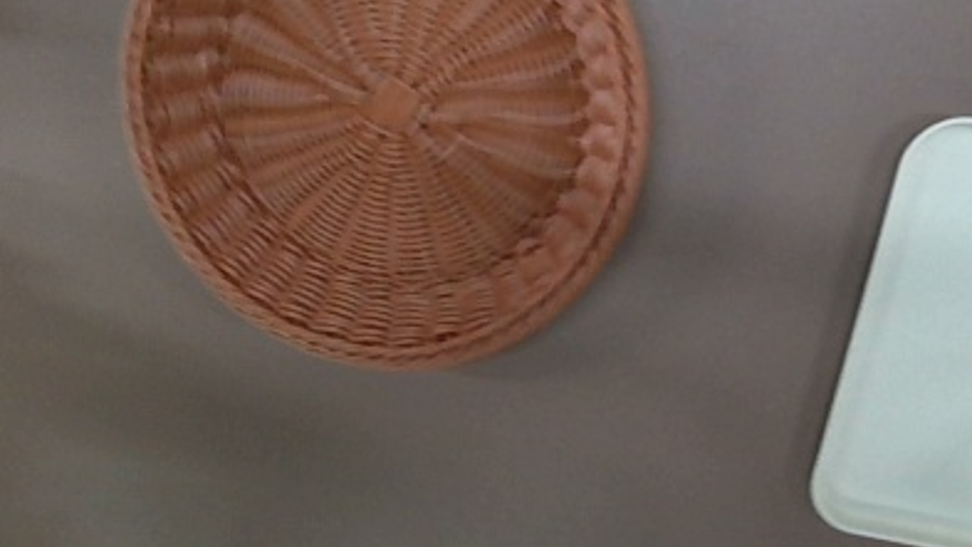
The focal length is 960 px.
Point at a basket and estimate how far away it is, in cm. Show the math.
Pixel: (389, 112)
Endpoints: (127, 96), (644, 96)
Span in pixels = 644 − 127 = 517 px
True span ≈ 28.7 cm
Distance = focal length × true span ÷ span in pixels = 960 × 28.7 ÷ 517 = 53.3 cm
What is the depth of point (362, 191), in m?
0.577
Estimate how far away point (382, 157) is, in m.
0.570
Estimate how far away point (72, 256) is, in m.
0.624
